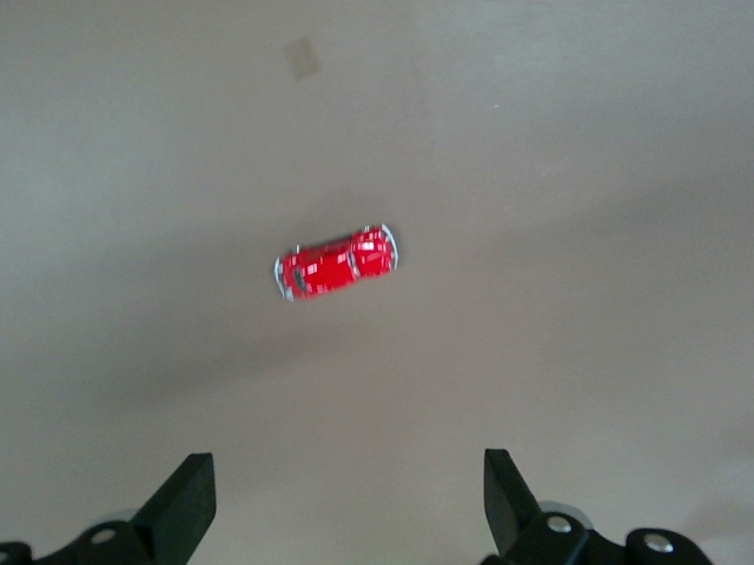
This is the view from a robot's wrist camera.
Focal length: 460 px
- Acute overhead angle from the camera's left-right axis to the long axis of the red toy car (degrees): 20
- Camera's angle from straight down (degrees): 18
